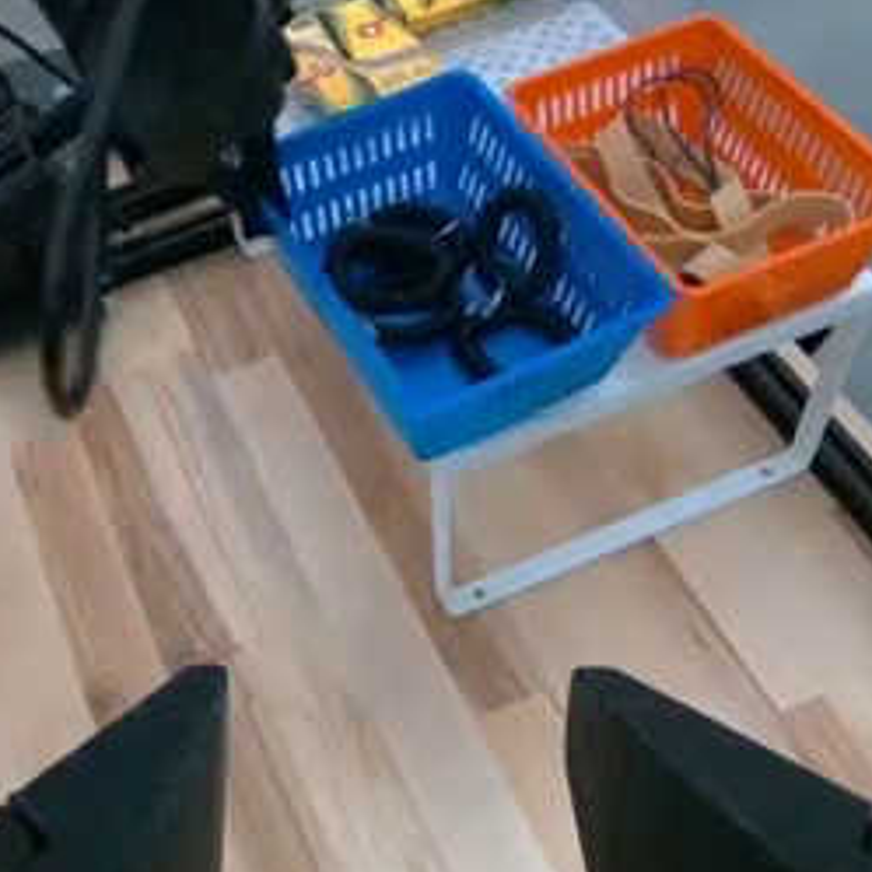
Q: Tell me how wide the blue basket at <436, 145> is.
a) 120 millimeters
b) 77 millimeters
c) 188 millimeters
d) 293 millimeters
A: a
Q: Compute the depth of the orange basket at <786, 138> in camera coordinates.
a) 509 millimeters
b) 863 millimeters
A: a
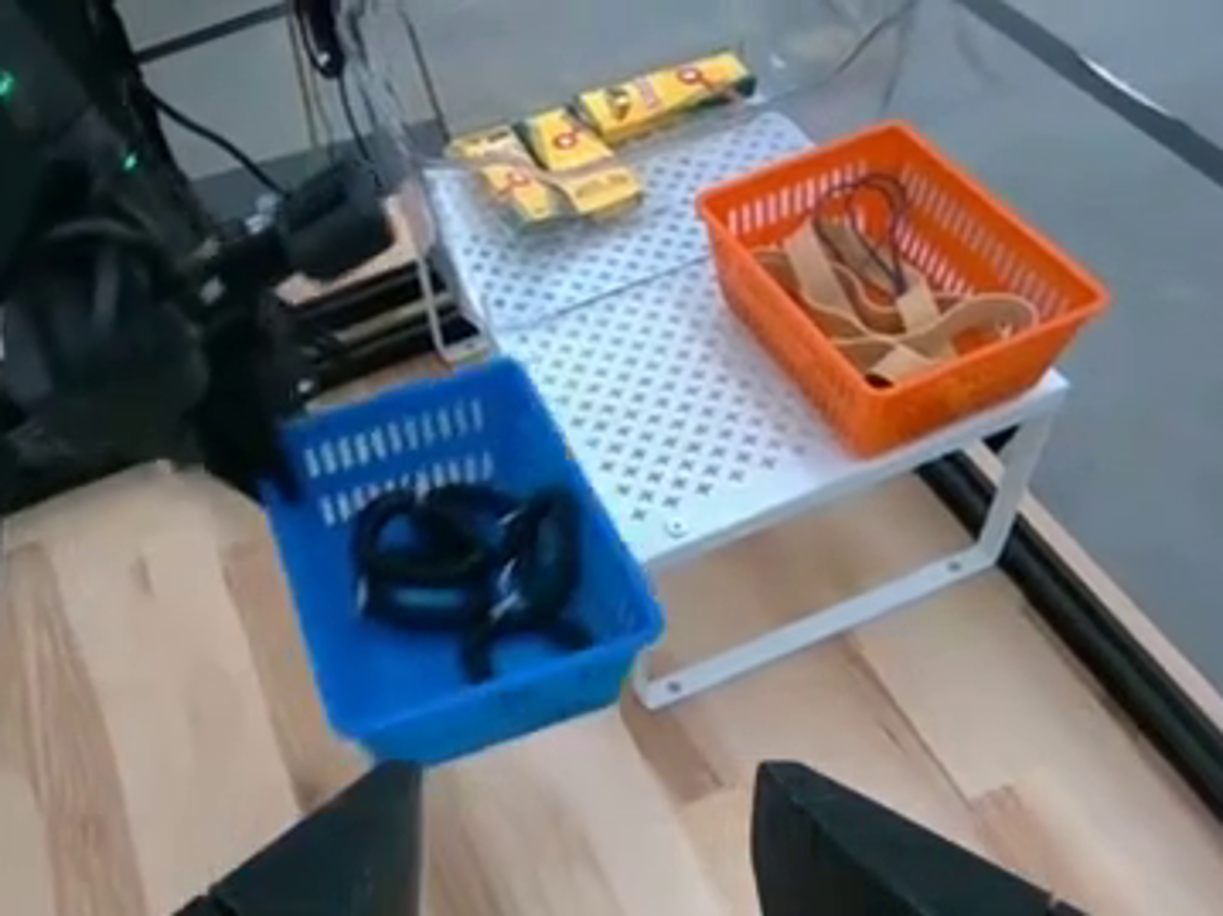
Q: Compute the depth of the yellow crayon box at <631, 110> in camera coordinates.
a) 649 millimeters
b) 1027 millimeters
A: a
